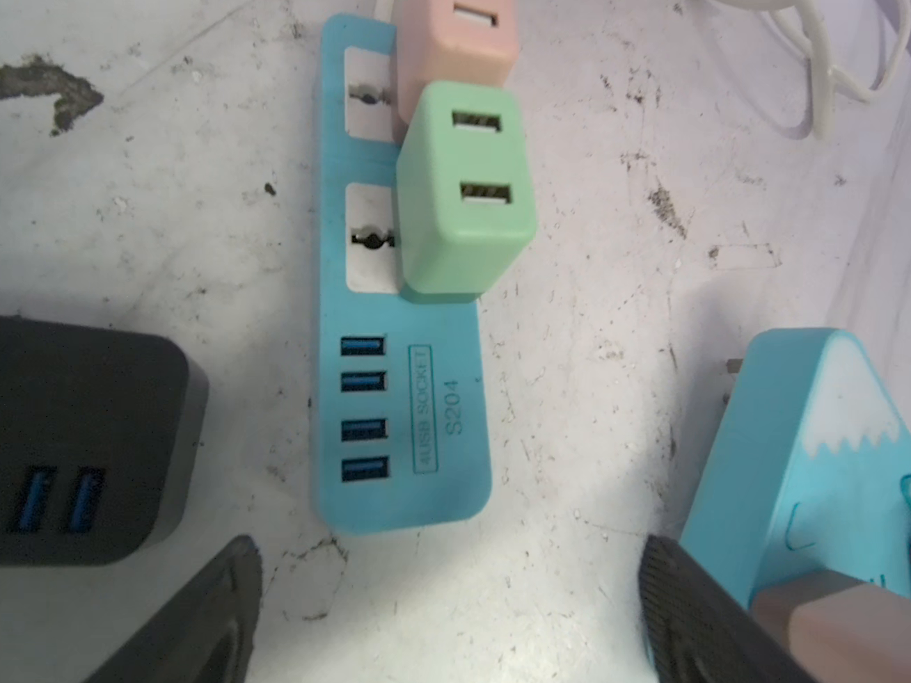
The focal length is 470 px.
To drag the green plug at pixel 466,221 away from the black power strip at pixel 12,444, should I pull it leftward in the picture?
A: yes
B: no
B
Which image direction, right or left, takes a centred tool toward the black power strip at pixel 12,444?
A: right
B: left
B
For a loop over y counting up from 0 in top-left-origin pixel coordinates, which is reached first, the green plug or the blue power strip at pixel 401,467?
A: the blue power strip
B: the green plug
B
